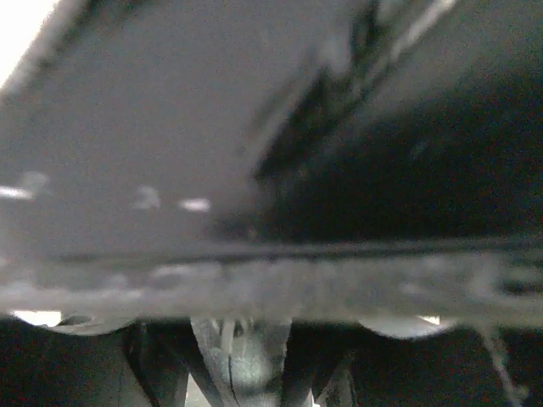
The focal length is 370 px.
The surface at (19, 353) is at a depth of 0.031 m.
Looking through the camera, the surface at (116, 390) is about 0.029 m away.
In the real scene, the surface at (53, 340) and the surface at (356, 377) are separated by 0.027 m, point to point.
